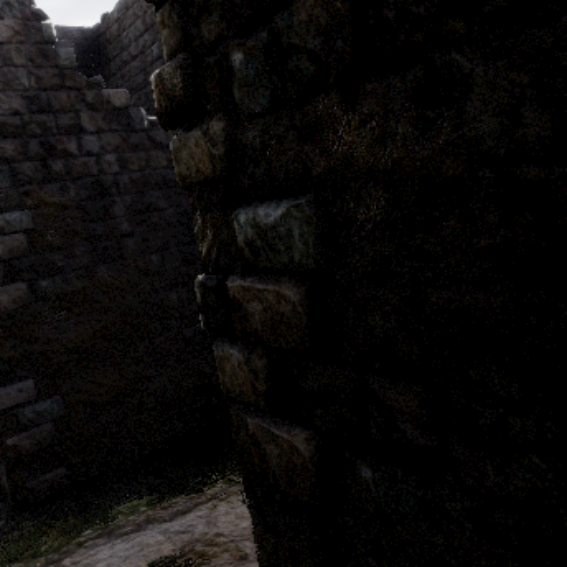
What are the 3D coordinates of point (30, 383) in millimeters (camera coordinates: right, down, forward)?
(-4411, 1681, 9234)

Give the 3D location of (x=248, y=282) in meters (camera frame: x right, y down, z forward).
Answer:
(-0.20, -0.02, 2.90)

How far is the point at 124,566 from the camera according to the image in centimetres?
735

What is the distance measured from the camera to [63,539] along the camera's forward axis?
8152mm

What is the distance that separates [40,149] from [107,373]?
14.2 feet

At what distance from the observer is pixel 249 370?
10.1ft

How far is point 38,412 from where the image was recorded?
933cm

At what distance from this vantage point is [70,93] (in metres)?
9.44

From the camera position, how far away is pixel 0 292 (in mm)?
8853

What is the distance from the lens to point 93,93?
9.71 metres

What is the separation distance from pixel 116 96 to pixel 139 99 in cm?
437

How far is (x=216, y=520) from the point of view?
27.4 ft

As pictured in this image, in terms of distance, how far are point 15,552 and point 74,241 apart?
495 cm

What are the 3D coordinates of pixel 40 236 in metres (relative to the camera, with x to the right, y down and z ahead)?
(-4.36, -0.88, 9.25)

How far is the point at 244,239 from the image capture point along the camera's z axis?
281cm
